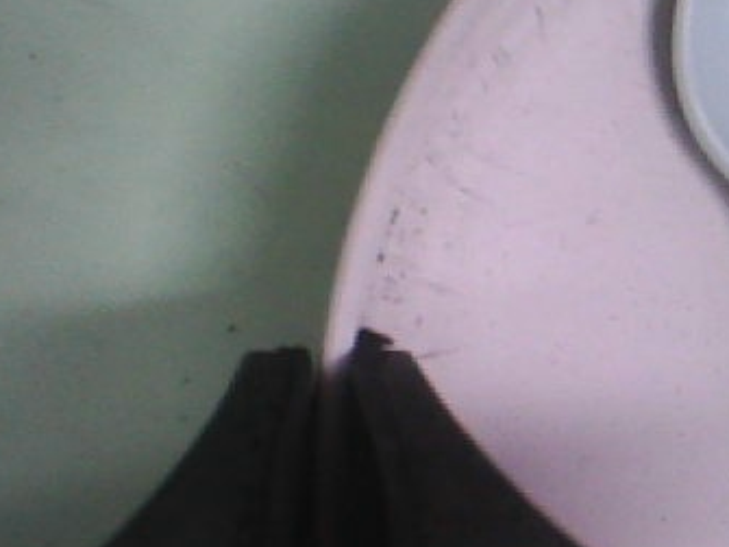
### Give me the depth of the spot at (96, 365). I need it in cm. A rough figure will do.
14 centimetres

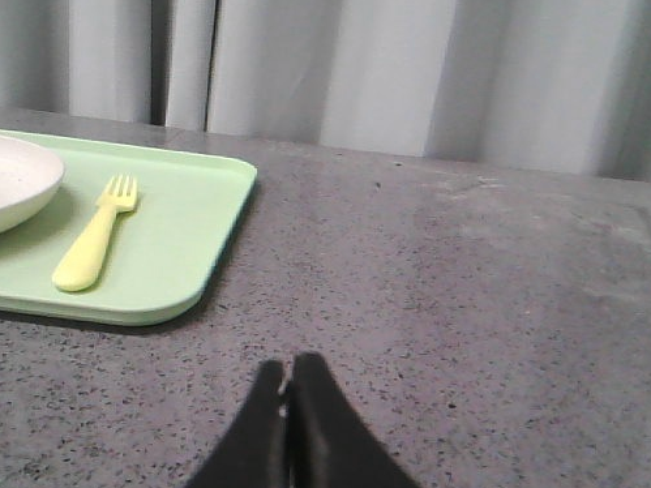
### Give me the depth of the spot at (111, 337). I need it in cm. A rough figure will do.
29 centimetres

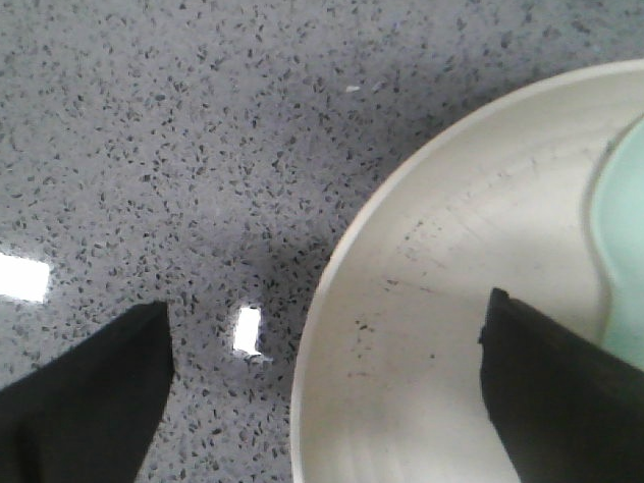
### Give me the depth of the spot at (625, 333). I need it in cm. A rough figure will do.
15 centimetres

